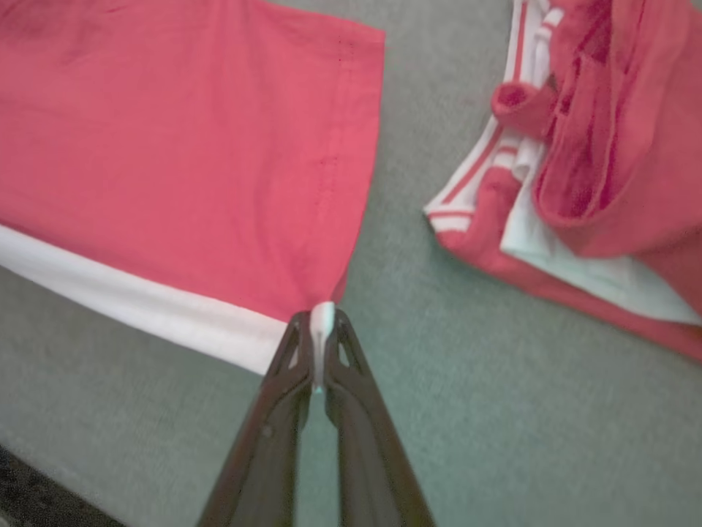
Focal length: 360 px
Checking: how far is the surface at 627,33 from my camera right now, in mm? 152
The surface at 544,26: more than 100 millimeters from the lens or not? yes
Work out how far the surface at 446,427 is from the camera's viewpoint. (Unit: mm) 156
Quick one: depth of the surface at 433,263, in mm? 168
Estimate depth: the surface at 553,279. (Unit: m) 0.163
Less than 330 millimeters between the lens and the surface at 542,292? yes
